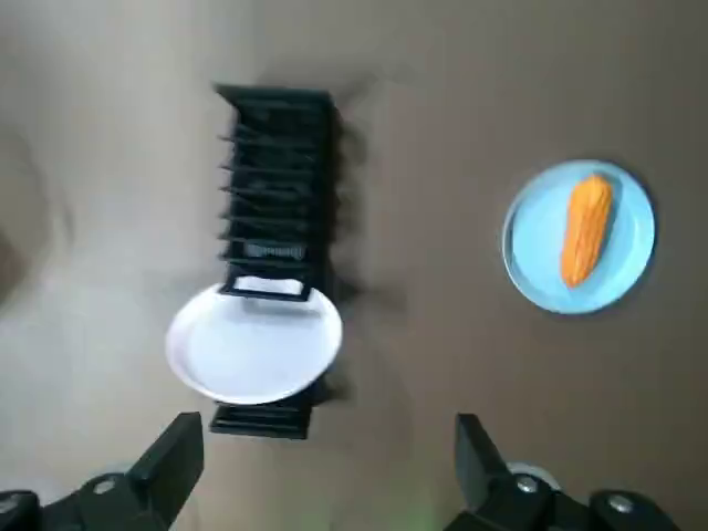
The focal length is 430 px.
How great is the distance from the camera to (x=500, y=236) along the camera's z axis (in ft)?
1.768

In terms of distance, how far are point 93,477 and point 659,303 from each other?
2.687 ft

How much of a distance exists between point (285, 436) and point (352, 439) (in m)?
0.121

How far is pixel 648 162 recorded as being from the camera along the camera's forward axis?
1.700ft

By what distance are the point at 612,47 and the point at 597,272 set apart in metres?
0.267

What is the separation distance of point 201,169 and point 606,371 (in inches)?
23.23

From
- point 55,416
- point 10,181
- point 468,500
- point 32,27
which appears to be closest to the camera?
point 468,500

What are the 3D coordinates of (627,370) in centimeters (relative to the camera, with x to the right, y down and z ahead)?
(36.6, 13.8, 57.2)

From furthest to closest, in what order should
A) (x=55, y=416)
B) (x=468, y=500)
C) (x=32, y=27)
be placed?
(x=55, y=416), (x=32, y=27), (x=468, y=500)

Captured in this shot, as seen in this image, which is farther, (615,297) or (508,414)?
(508,414)

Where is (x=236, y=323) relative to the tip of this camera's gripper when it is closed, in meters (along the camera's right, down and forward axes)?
(-0.133, 0.012, 0.352)

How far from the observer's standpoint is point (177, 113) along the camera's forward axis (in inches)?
20.22

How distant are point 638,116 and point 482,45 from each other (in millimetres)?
206

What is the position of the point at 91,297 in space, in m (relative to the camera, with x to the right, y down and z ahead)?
(-0.348, 0.039, 0.561)

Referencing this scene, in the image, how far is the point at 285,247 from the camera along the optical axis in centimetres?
50.6

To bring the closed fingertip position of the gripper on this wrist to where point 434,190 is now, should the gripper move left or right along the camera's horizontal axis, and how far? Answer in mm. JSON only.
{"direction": "right", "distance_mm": 106}

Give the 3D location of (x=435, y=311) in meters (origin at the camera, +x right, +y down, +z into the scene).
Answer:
(0.104, 0.057, 0.559)

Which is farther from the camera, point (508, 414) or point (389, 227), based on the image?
point (508, 414)

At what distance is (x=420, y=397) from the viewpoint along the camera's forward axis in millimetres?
583

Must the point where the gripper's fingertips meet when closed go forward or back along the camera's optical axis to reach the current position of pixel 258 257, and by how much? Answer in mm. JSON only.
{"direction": "forward", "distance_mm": 354}

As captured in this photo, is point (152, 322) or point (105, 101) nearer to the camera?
point (105, 101)

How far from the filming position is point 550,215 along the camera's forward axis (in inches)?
20.89

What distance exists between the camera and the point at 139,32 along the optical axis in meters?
0.496

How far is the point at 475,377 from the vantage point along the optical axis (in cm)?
57.6

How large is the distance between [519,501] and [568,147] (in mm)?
519

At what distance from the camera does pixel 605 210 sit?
496 millimetres

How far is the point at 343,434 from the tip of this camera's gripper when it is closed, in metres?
0.475
